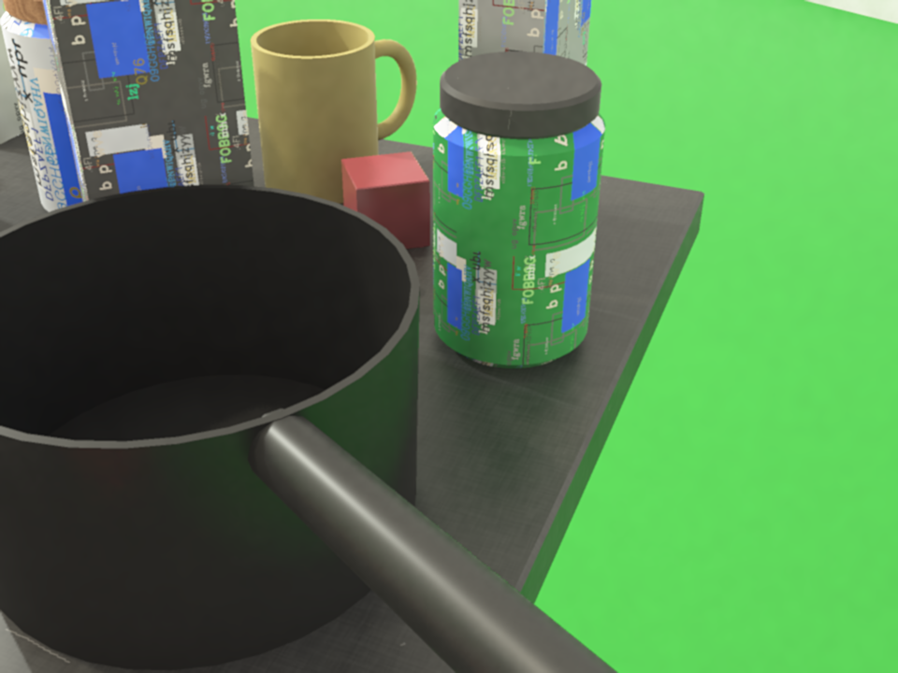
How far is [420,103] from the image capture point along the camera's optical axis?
116.71 inches

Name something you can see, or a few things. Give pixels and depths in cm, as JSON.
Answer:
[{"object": "block", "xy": [390, 194], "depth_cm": 57.0}, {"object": "pot", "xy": [200, 508], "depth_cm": 31.4}]

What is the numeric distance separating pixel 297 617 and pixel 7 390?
6.11 inches

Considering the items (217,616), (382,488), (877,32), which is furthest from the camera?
(877,32)

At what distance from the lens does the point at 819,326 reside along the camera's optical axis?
2015 millimetres

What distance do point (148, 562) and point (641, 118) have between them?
2.706m

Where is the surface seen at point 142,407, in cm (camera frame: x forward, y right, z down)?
(46.4, -13.2, 3.0)

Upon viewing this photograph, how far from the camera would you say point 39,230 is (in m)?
0.414

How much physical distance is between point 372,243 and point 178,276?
96 mm

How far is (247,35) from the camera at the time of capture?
345.3 cm

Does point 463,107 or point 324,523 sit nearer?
point 324,523

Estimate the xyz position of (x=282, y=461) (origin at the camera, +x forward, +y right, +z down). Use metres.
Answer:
(0.293, -0.045, 0.034)

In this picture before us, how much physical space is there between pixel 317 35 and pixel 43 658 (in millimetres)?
415

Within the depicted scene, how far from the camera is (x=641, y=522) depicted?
1.570 meters

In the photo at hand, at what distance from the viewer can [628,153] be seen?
2682mm

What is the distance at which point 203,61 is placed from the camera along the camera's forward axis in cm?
41.9

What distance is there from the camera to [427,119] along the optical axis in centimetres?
286.8

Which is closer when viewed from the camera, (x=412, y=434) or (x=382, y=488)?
(x=382, y=488)
